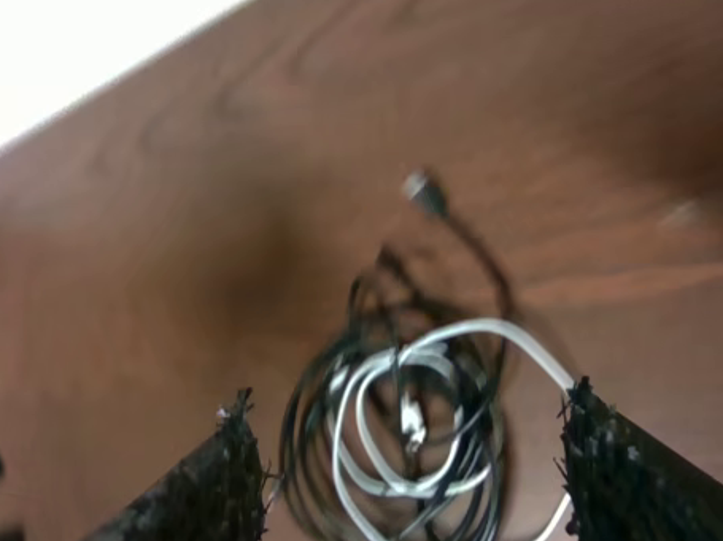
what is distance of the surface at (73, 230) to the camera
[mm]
Around 593 mm.
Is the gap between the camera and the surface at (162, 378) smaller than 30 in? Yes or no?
Yes.
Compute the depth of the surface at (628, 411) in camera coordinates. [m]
Around 0.258 m.
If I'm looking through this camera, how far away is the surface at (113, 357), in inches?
Around 20.0 in.
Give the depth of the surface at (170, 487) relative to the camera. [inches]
Around 2.8 in.
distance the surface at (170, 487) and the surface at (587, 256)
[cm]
Around 26.5 cm.
